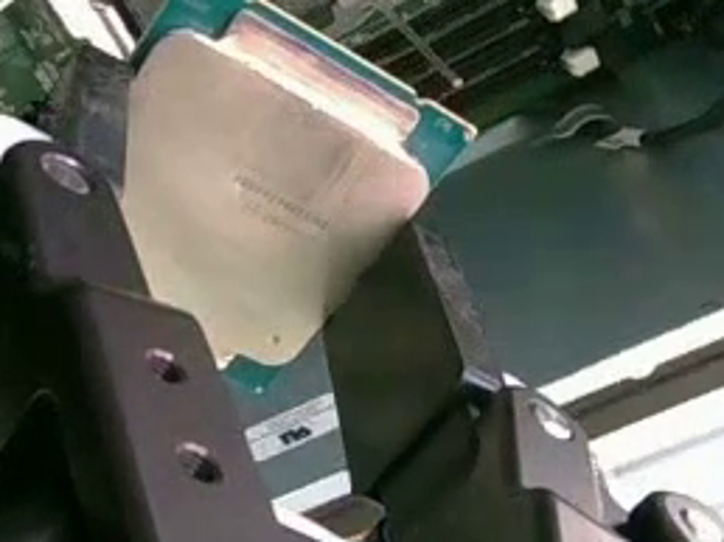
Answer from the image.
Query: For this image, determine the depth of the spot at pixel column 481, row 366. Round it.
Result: 5 inches.
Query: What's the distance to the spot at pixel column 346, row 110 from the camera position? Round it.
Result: 6 inches.
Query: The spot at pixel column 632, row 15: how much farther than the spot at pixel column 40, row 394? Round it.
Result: 11 inches.
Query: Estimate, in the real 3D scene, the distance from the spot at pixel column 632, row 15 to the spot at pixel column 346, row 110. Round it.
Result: 10 inches.
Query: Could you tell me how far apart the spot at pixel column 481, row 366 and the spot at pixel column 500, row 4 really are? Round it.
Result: 10 inches.
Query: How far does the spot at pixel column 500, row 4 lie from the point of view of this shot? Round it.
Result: 14 inches.
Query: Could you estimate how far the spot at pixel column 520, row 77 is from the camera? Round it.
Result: 15 inches.
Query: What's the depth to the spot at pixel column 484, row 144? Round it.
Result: 15 inches.
